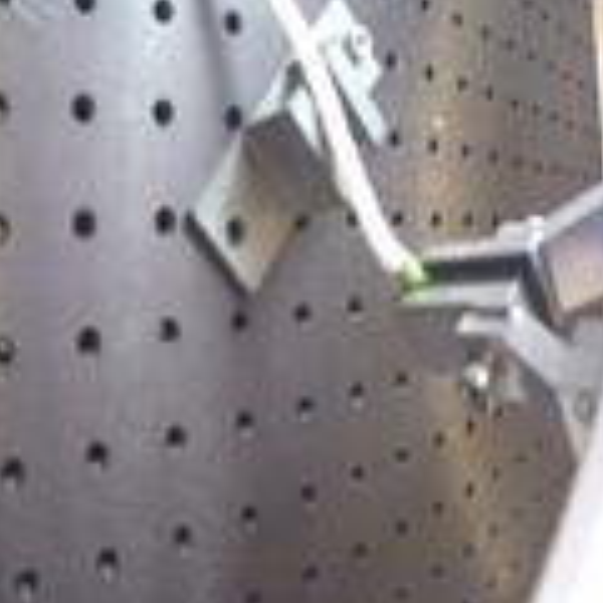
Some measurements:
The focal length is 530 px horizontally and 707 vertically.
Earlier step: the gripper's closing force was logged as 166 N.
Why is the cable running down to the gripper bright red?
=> The cable isn't red; it is white.
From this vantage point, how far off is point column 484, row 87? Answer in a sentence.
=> Point column 484, row 87 sits 9.8 inches from the camera.
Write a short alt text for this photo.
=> A gripper beside a pale cable and a bent metal bracket, above a metal surface dotted with rows of holes.
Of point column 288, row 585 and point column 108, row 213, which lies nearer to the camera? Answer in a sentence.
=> Of point column 288, row 585 and point column 108, row 213, the one in front from the camera's view is point column 108, row 213.
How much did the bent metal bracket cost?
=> The photo can't show what the bracket cost, so I can't tell.
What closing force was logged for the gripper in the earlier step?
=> The logged closing force was 166 N.
